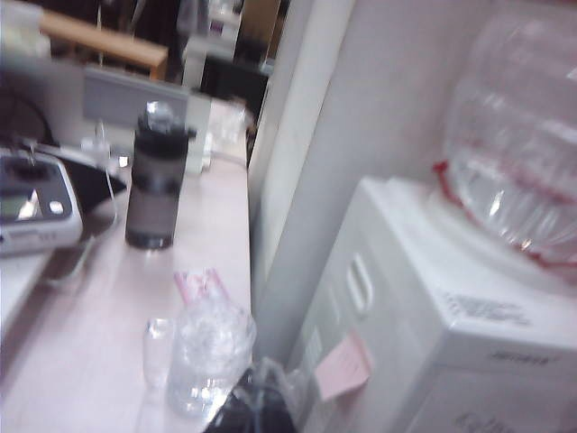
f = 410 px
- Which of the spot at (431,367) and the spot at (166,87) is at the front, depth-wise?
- The spot at (431,367).
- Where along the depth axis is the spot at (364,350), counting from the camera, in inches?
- About 17.6in.
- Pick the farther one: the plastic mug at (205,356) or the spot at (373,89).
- The spot at (373,89).
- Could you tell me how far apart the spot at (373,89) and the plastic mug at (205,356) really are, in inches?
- About 14.4in.
